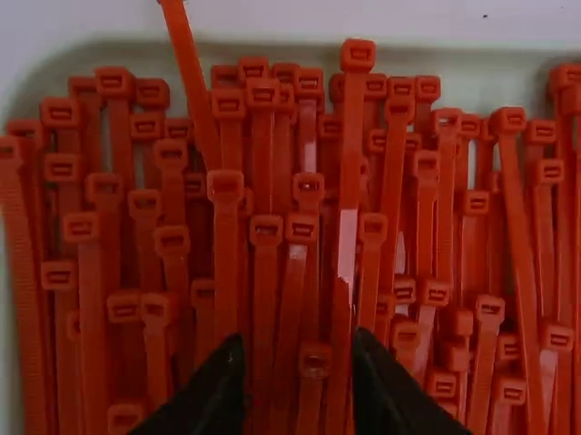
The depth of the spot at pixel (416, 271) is 11.3 centimeters.
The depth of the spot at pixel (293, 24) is 11.4 centimeters.
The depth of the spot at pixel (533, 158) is 11.7 centimeters.
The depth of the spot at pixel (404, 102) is 11.3 centimeters.
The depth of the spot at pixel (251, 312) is 10.3 centimeters.
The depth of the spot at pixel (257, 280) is 10.1 centimeters.
